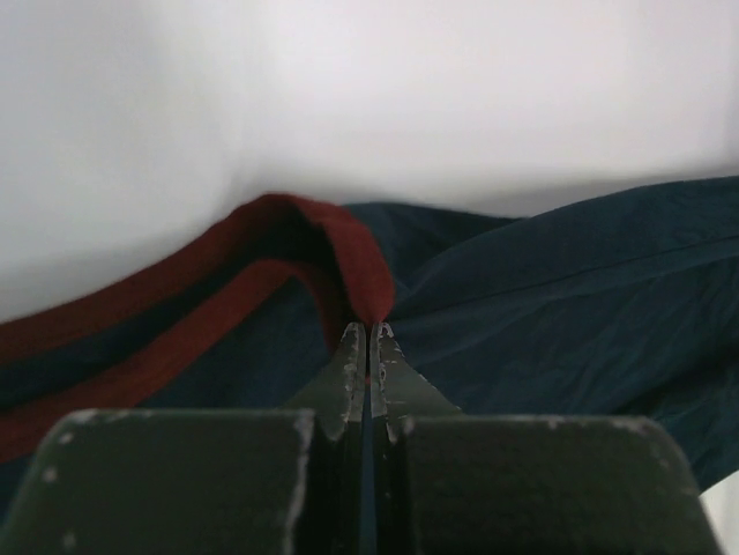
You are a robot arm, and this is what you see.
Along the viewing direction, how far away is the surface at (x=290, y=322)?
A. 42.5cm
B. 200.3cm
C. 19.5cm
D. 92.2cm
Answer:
C.
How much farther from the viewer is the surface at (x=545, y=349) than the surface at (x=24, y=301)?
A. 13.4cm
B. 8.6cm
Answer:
A.
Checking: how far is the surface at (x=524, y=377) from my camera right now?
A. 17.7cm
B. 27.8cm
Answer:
B.
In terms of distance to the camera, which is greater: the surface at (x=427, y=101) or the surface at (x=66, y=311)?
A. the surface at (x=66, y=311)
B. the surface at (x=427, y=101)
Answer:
B.
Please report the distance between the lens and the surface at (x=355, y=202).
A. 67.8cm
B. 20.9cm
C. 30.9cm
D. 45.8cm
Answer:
B.
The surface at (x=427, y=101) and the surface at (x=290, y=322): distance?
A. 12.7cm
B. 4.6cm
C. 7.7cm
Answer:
A.
